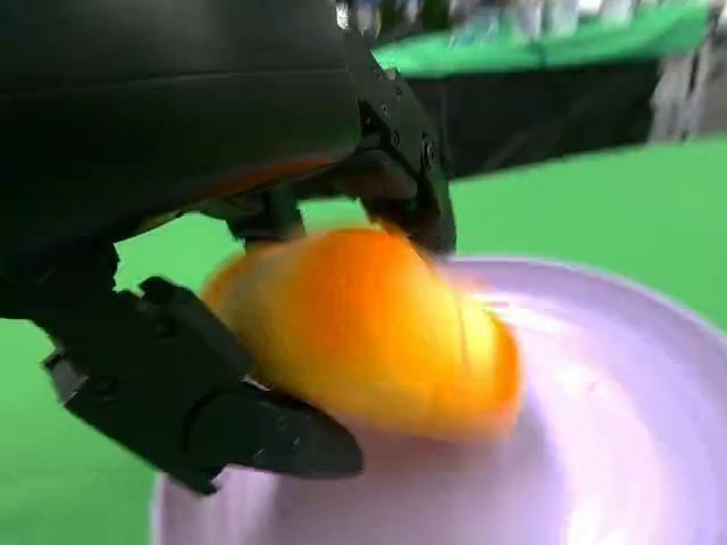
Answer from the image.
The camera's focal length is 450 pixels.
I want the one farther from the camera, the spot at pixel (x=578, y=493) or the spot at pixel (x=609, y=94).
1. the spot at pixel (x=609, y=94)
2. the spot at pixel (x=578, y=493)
1
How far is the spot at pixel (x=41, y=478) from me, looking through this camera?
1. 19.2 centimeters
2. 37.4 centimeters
1
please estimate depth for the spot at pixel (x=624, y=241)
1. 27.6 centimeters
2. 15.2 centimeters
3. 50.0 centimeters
1
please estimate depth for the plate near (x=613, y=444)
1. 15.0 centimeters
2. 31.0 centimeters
1
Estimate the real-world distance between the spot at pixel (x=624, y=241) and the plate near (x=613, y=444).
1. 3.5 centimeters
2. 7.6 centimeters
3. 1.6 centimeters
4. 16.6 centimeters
4
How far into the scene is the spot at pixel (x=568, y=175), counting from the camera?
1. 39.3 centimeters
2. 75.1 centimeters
1
